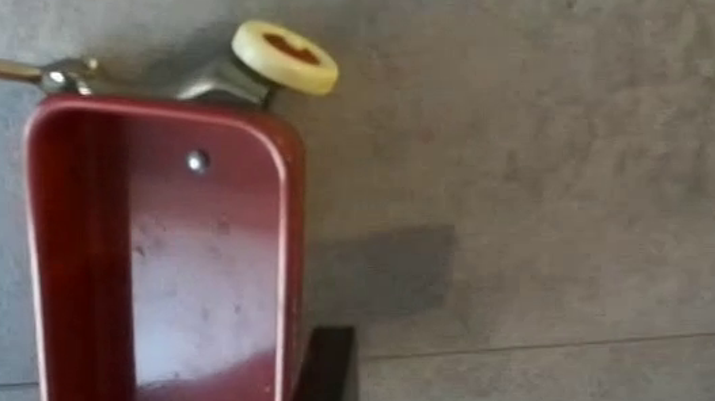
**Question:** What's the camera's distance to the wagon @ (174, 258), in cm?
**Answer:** 20.2 cm

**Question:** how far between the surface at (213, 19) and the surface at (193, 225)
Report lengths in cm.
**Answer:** 4.1 cm

